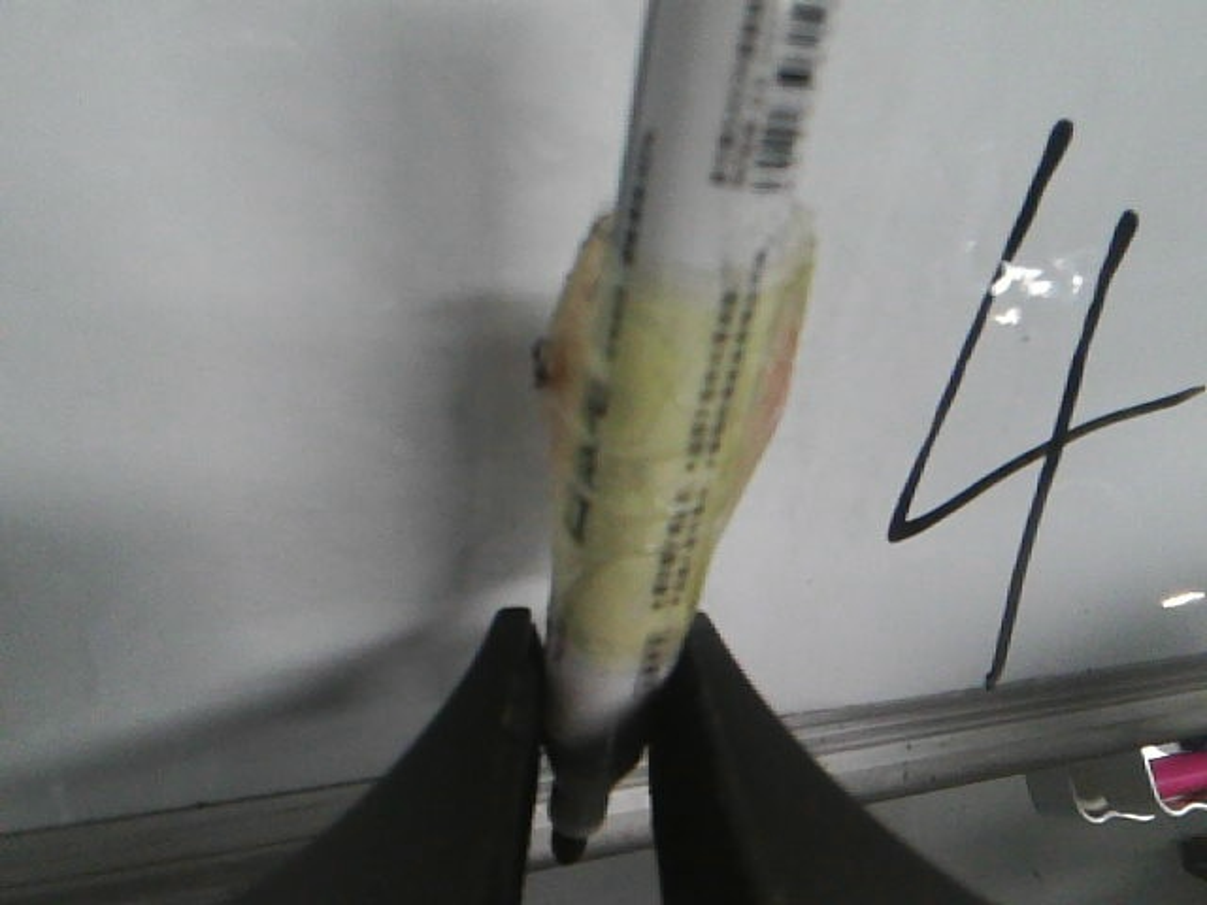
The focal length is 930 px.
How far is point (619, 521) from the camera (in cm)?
8.9
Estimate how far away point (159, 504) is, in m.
0.12
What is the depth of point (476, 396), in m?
0.13
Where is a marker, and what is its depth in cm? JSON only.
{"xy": [668, 353], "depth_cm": 7.9}
